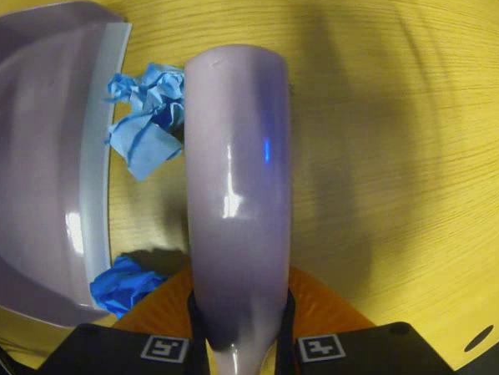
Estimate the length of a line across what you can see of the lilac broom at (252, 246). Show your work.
Actual size ≈ 3.8 cm
Edge pixels: (189, 248), (289, 246)
Apparent size = √((289 − 189)² + (248 − 246)²) = 100 px
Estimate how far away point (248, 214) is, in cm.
8.8
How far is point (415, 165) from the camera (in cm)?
15.5
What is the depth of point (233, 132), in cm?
8.7
